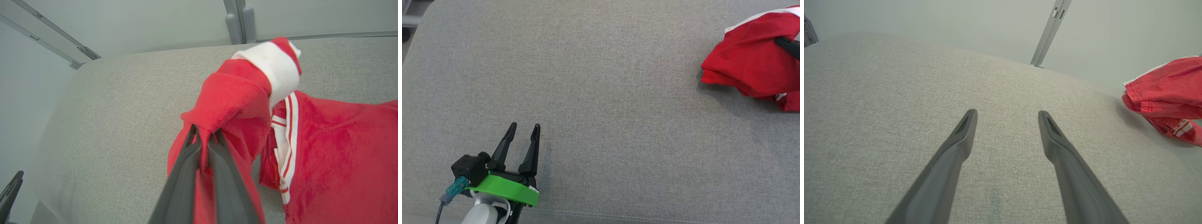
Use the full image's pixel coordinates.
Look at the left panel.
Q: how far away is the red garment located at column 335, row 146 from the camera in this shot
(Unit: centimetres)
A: 17.1
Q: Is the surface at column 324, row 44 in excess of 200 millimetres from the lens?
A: yes
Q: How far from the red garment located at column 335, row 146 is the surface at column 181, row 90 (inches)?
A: 10.1
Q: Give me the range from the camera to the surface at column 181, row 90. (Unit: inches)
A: 12.6
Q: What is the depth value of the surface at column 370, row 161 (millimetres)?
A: 154
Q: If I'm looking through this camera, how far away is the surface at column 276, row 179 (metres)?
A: 0.188
